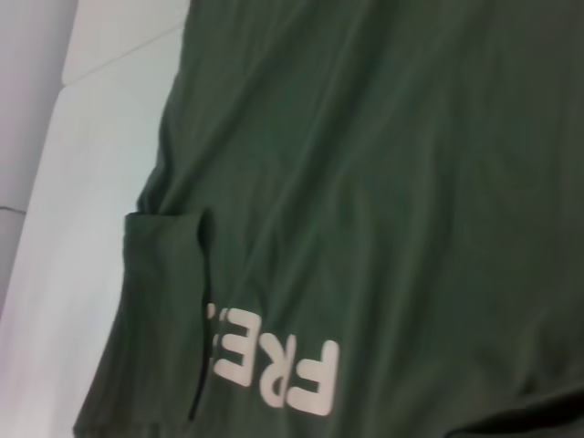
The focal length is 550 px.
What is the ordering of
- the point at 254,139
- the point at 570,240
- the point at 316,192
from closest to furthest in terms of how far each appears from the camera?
1. the point at 570,240
2. the point at 316,192
3. the point at 254,139

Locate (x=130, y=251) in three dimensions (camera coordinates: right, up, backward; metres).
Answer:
(-0.160, -0.029, -0.534)

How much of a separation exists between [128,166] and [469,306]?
0.47 meters

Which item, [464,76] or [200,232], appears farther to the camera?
[200,232]

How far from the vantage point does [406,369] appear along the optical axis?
307 millimetres

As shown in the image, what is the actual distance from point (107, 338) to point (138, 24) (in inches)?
15.93

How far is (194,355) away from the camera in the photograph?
0.45m

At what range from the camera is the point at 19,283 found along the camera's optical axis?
2.641ft

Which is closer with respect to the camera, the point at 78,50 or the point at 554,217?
the point at 554,217

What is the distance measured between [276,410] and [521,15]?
28.8 centimetres

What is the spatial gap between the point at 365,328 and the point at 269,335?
0.09m

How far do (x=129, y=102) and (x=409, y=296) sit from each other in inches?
19.47

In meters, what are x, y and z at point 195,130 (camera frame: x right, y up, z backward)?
(-0.100, 0.090, -0.544)

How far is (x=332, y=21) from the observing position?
432 millimetres

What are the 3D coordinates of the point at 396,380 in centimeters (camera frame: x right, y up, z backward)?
(5.5, -8.8, -31.0)

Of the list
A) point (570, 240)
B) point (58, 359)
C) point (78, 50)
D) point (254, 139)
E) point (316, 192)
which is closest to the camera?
point (570, 240)

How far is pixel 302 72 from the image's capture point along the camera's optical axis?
0.44m

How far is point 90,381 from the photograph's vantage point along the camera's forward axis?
0.58 meters

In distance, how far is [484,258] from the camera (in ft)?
0.95

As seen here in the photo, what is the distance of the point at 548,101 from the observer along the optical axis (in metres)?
0.28

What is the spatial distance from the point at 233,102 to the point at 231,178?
68 millimetres

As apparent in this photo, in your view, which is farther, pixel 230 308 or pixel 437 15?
pixel 230 308

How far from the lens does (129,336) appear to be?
0.52 meters
